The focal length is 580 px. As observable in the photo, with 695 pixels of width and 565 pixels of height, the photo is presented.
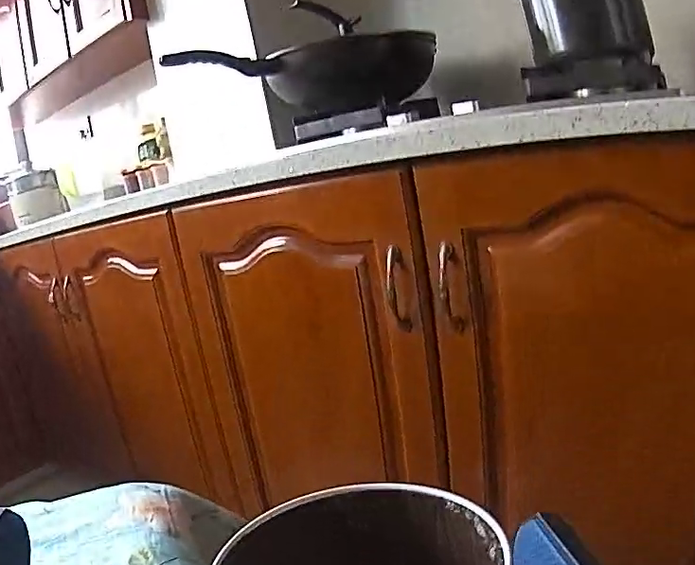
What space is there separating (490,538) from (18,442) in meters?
1.532

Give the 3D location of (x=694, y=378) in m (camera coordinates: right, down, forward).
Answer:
(0.373, 0.090, 0.538)

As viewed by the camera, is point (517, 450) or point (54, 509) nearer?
point (54, 509)

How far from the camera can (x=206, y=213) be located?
86.9cm

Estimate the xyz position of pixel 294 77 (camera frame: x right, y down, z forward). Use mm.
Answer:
(-78, -336, 912)

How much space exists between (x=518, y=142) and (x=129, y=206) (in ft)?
2.173

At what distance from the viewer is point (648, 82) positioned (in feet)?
2.239

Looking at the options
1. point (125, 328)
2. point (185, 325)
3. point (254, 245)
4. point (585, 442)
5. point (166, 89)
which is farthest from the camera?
point (166, 89)

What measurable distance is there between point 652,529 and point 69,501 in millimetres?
662

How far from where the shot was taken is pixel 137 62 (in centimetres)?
161.6

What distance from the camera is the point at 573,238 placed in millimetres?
585

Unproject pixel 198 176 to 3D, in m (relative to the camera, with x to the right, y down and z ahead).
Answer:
(-0.219, -0.162, 0.848)

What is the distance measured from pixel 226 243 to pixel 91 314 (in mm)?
472

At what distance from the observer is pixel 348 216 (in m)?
0.729

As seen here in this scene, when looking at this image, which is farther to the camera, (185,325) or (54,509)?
(185,325)

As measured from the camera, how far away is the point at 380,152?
66.4cm

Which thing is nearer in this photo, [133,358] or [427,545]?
[427,545]

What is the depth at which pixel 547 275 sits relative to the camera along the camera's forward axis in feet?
2.007

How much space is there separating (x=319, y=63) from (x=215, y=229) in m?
0.313

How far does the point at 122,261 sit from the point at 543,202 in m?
0.770

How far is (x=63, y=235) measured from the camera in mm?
1135

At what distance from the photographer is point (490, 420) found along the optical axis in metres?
0.695

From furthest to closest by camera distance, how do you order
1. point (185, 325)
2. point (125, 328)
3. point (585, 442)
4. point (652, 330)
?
point (125, 328) → point (185, 325) → point (585, 442) → point (652, 330)
